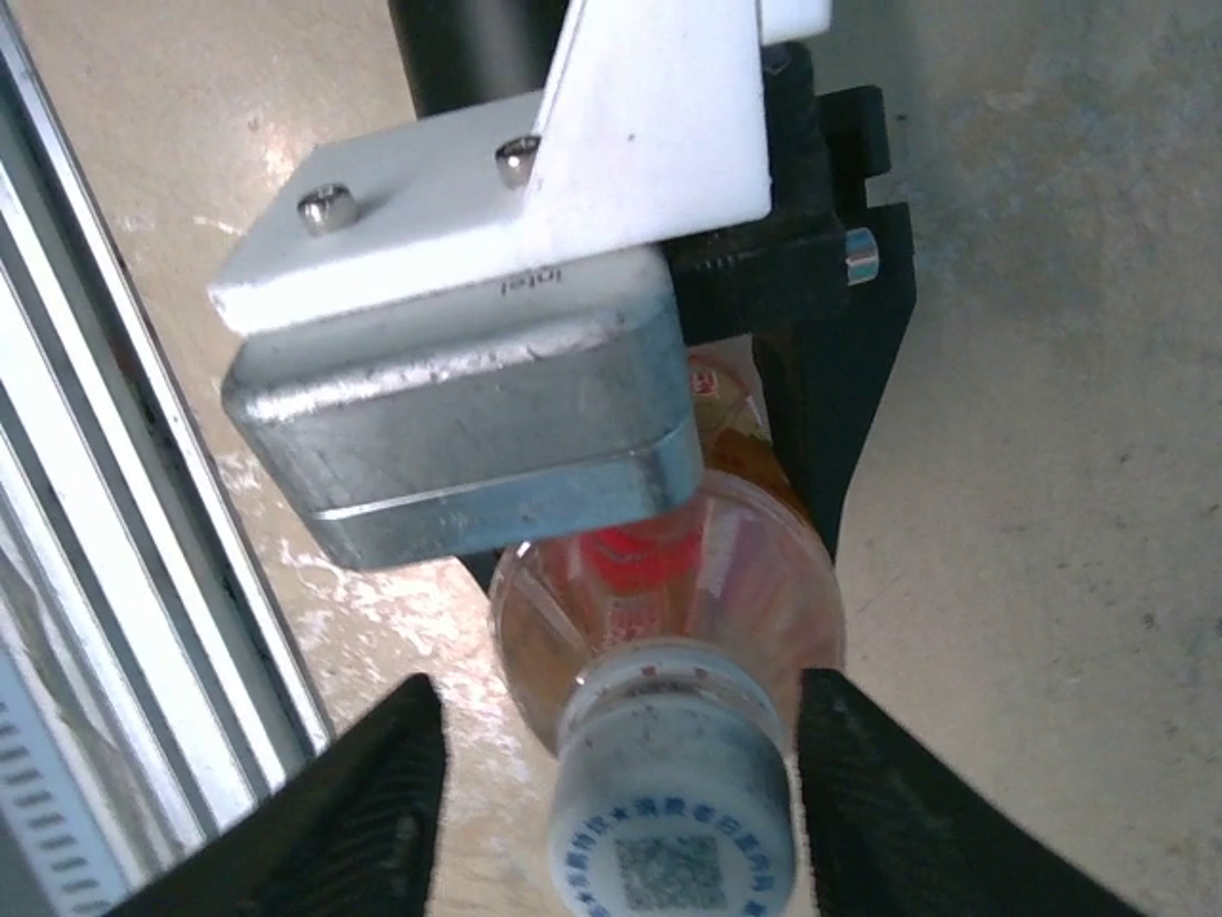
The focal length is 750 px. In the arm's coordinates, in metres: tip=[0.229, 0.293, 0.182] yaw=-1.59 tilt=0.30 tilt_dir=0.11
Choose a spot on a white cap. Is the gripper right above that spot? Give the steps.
White cap: at (667, 830)
Going straight down, the gripper lands at: (622, 709)
Offset right in the image ≈ 0.006 m
Offset up in the image ≈ -0.011 m
Image right, in the arm's axes = (cos(yaw), sin(yaw)) = (cos(-1.59), sin(-1.59)) = (-0.019, -1.000)
Image up, in the arm's axes = (-sin(yaw), cos(yaw)) = (1.000, -0.019)
Move = offset right * image right + offset up * image up = 0.006 * (-0.019, -1.000) + (-0.011) * (1.000, -0.019) = (-0.011, -0.006) m
Target = tip + move = (0.229, 0.293) + (-0.011, -0.006) = (0.218, 0.287) m
Distance to move = sqrt((-0.011)^2 + (-0.006)^2) = 0.013 m
Lined up (within 0.02 m)? 0.013 < 0.02, so yes
